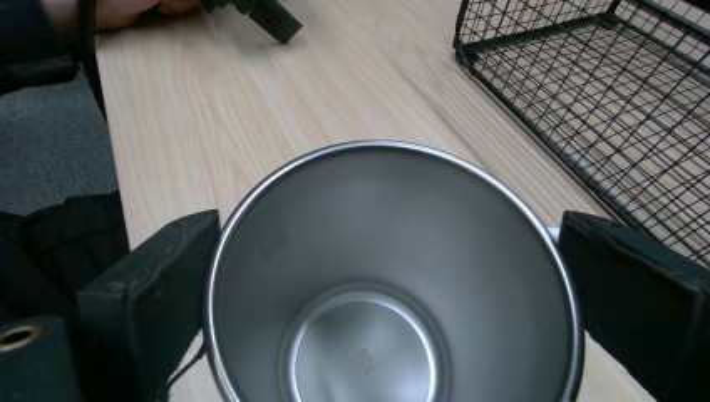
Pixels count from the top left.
What's the z-distance of the point at (436, 275) from the camera? Use cm.
about 10.2 centimetres
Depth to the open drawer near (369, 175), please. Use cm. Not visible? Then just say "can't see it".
can't see it
Pick the farther one: the round polished steel cup near (394, 277) or the point at (113, 218). Not visible? Then just say "can't see it".
the point at (113, 218)
Quick one: depth of the point at (24, 180)? Use cm.
about 97.8 centimetres
